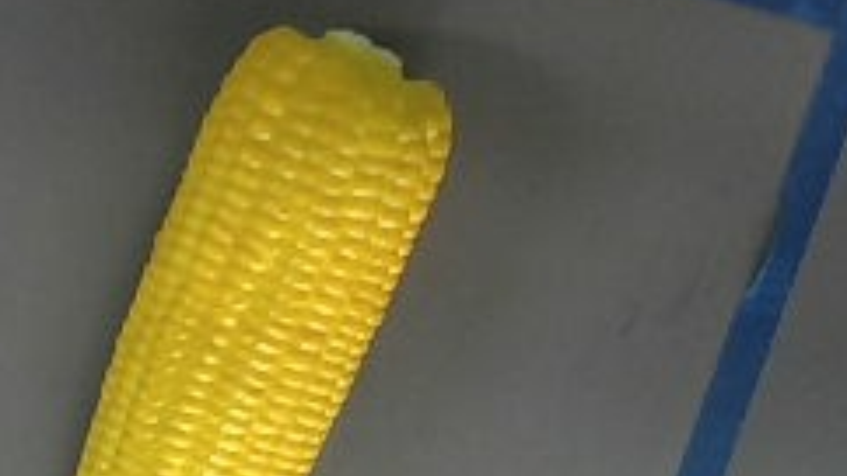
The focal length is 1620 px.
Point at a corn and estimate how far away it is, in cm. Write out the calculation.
Pixel: (309, 180)
Endpoints: (107, 371), (313, 458)
Size in pixels = sqrt((313 - 107)^2 + (458 - 371)^2) = 224 px
Actual size: about 4.8 cm
Depth = focal length * actual size / size in pixels = 1620 * 4.8 / 224 = 34.7 cm
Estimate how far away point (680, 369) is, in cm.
36.5
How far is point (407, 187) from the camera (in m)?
0.329
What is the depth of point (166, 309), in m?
0.339
